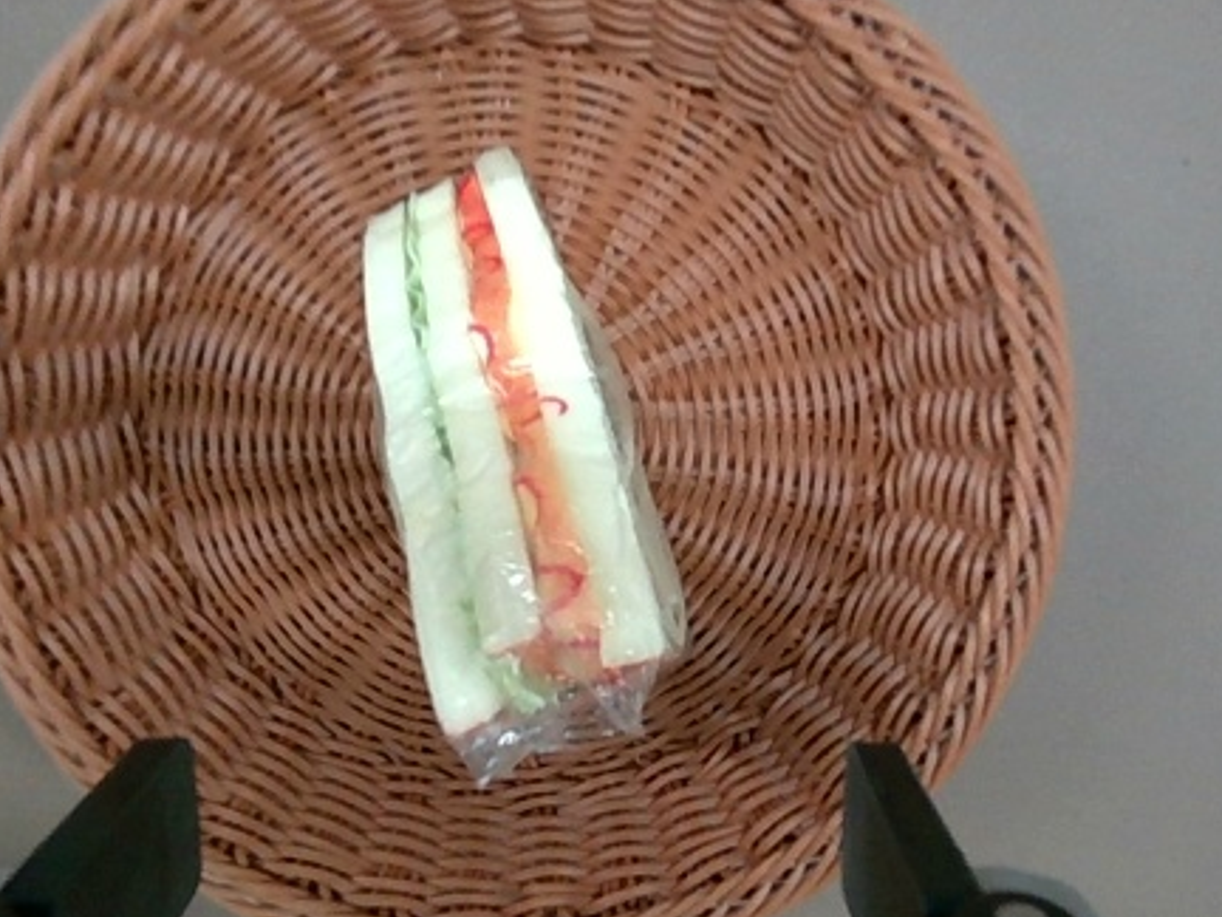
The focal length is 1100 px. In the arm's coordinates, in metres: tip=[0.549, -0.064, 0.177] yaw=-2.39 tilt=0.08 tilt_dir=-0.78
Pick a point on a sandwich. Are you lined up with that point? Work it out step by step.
Sandwich: at (504, 468)
Where the gripper would land: (546, 657)
Offset right in the image ≈ -0.009 m
Offset up in the image ≈ 0.034 m
Image right, in the arm's axes = (cos(yaw), sin(yaw)) = (cos(-2.39), sin(-2.39)) = (-0.731, -0.683)
Image up, in the arm's axes = (-sin(yaw), cos(yaw)) = (0.683, -0.731)
Move = offset right × image right + offset up × image up = -0.009 × (-0.731, -0.683) + 0.034 × (0.683, -0.731) = (0.030, -0.019) m
Goal = tip + move = (0.549, -0.064) + (0.030, -0.019) = (0.579, -0.083) m
Length of the move = √(0.030² + (-0.019)²) = 0.036 m
Lined up (within 0.02 m)? 0.036 ≥ 0.02, so no
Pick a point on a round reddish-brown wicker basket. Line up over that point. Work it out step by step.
Round reddish-brown wicker basket: at (179, 281)
Where the gripper would land: (546, 657)
Offset right in the image ≈ -0.112 m
Offset up in the image ≈ 0.076 m
Image right, in the arm's axes = (cos(yaw), sin(yaw)) = (cos(-2.39), sin(-2.39)) = (-0.731, -0.683)
Image up, in the arm's axes = (-sin(yaw), cos(yaw)) = (0.683, -0.731)
Move = offset right × image right + offset up × image up = -0.112 × (-0.731, -0.683) + 0.076 × (0.683, -0.731) = (0.134, 0.021) m
Goal = tip + move = (0.549, -0.064) + (0.134, 0.021) = (0.683, -0.043) m
Length of the move = √(0.134² + 0.021²) = 0.136 m
Already lined up (within 0.02 m)? 0.136 ≥ 0.02, so no
